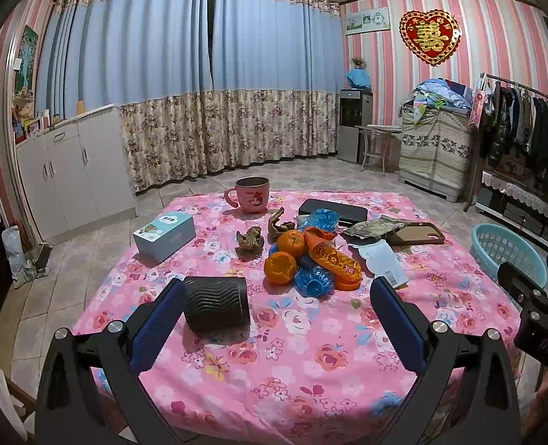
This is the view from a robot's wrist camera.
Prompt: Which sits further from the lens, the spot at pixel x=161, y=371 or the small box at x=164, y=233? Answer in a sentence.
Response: In terms of distance to the camera, between the small box at x=164, y=233 and the spot at pixel x=161, y=371 the larger belongs to the small box at x=164, y=233.

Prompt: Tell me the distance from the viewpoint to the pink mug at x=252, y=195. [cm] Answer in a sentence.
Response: The distance from the camera to the pink mug at x=252, y=195 is 49.5 cm.

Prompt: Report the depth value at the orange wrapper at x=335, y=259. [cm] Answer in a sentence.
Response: The depth of the orange wrapper at x=335, y=259 is 32.6 cm.

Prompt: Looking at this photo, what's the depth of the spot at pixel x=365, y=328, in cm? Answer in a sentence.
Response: From the lens, the spot at pixel x=365, y=328 is about 23.8 cm away.

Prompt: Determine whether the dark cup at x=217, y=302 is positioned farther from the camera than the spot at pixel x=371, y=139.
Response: No.

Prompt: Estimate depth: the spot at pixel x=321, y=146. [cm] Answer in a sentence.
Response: The z-distance from the camera to the spot at pixel x=321, y=146 is 302.9 cm.

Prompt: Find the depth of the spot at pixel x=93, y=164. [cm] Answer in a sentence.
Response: The estimated depth of the spot at pixel x=93, y=164 from the camera is 123.7 cm.

